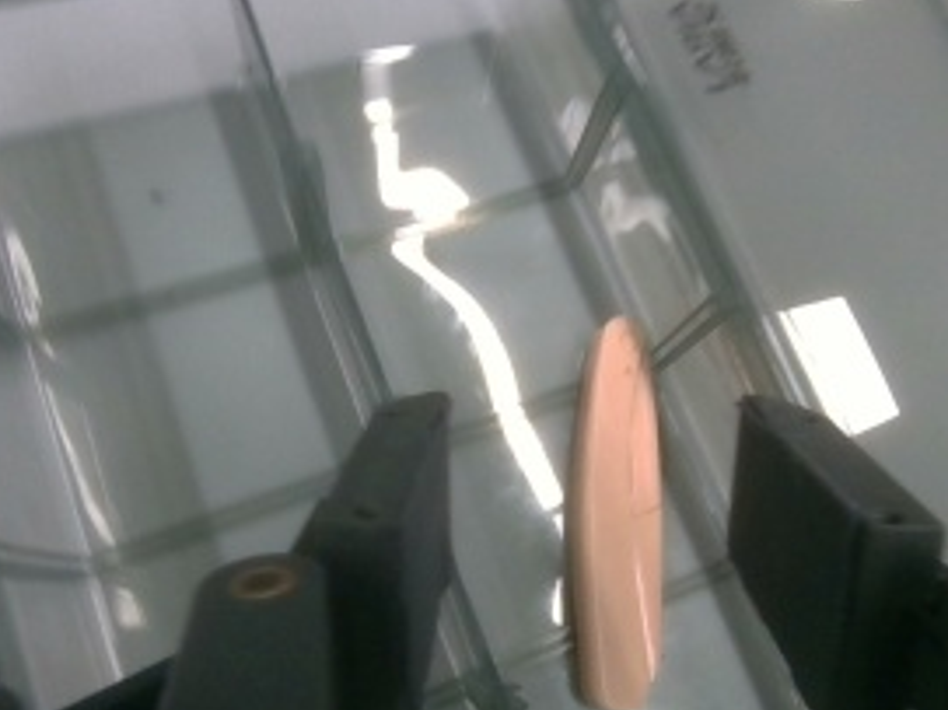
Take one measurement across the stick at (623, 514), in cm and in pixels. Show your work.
True span ≈ 2.1 cm
Opposite edges: (564, 514), (662, 514)
Span in the image = 662 - 564 = 98 px
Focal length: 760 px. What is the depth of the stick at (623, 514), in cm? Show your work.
Distance = focal length × true span / span in the image = 760 × 2.1 / 98 = 16.3 cm
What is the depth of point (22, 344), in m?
0.152
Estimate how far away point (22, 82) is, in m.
0.165
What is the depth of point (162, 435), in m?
0.153
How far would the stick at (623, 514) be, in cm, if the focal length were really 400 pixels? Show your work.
Distance = focal length × true span / span in the image = 400 × 2.1 / 98 = 8.6 cm
